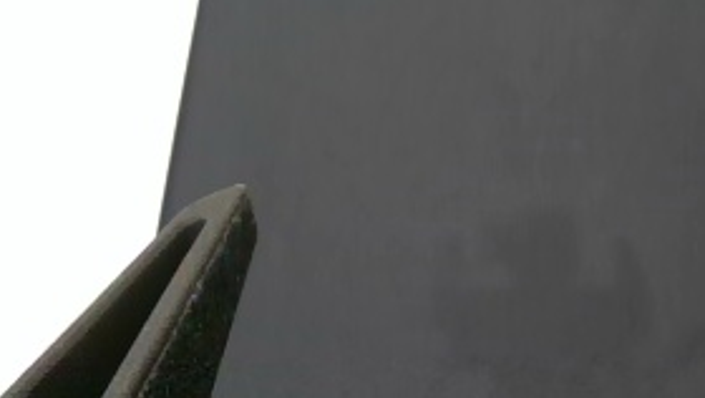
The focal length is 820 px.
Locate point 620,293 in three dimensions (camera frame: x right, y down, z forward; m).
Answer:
(0.168, 0.059, 0.490)

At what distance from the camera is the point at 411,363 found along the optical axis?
503 millimetres

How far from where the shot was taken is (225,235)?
11.5 cm

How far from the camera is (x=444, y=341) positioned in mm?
504

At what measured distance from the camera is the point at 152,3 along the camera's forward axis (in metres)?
0.70

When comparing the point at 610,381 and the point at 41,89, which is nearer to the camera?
the point at 610,381

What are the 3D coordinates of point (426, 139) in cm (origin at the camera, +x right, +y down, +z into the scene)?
(5.4, -4.1, 57.5)

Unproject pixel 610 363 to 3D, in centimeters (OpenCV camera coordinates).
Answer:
(15.6, 10.0, 47.1)

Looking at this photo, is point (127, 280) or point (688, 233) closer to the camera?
point (127, 280)

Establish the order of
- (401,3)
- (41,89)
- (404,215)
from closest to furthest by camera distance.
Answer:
(404,215) < (401,3) < (41,89)

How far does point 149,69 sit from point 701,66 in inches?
16.20

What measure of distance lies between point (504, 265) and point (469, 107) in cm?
12.5

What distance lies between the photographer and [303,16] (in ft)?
2.14

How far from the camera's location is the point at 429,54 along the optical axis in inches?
23.99

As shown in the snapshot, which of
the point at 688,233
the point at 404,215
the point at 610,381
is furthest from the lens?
the point at 404,215

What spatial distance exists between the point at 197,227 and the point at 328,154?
0.47 m

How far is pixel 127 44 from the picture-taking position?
681 millimetres

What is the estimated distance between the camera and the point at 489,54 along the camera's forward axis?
0.60m

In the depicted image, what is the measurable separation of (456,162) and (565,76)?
10.2 centimetres

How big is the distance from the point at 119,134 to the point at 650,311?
15.81 inches

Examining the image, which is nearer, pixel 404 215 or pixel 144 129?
pixel 404 215

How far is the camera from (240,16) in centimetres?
66.7

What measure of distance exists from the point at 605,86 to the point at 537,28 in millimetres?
72
